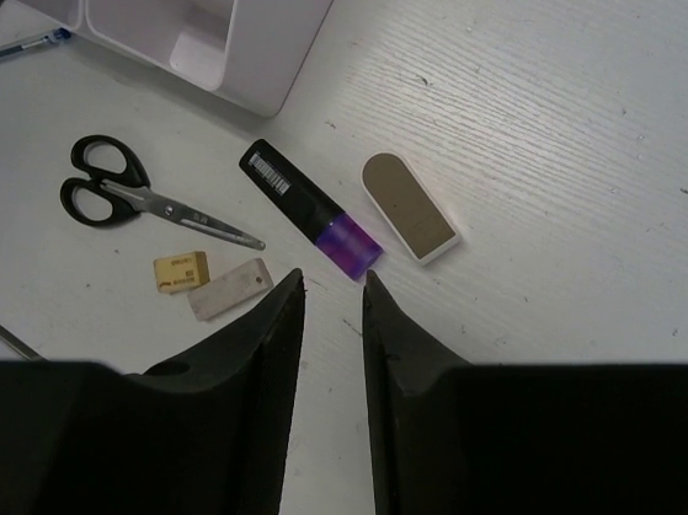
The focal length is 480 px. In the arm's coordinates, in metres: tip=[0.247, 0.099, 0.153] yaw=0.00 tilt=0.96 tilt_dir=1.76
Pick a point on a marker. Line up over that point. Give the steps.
Marker: at (313, 213)
Spot straight below the gripper: (404, 265)
Offset right in the image ≈ -0.053 m
Offset up in the image ≈ 0.031 m
Image right, in the arm's axes = (cos(yaw), sin(yaw)) = (cos(0.00), sin(0.00)) = (1.000, 0.000)
Image up, in the arm's axes = (-sin(yaw), cos(yaw)) = (0.000, 1.000)
Move = offset right × image right + offset up × image up = -0.053 × (1.000, 0.000) + 0.031 × (0.000, 1.000) = (-0.053, 0.031) m
New position = tip + move = (0.247, 0.099) + (-0.053, 0.031) = (0.194, 0.130) m
Distance to move = √((-0.053)² + 0.031²) = 0.061 m
Lined up before the move (within 0.02 m)? 0.061 ≥ 0.02, so no
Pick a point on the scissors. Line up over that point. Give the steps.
Scissors: at (127, 192)
Spot straight below the gripper: (404, 265)
Offset right in the image ≈ -0.193 m
Offset up in the image ≈ 0.047 m
Image right, in the arm's axes = (cos(yaw), sin(yaw)) = (cos(0.00), sin(0.00)) = (1.000, 0.000)
Image up, in the arm's axes = (-sin(yaw), cos(yaw)) = (0.000, 1.000)
Move = offset right × image right + offset up × image up = -0.193 × (1.000, 0.000) + 0.047 × (0.000, 1.000) = (-0.193, 0.047) m
New position = tip + move = (0.247, 0.099) + (-0.193, 0.047) = (0.054, 0.146) m
Distance to move = √((-0.193)² + 0.047²) = 0.199 m
Lined up before the move (within 0.02 m)? 0.199 ≥ 0.02, so no
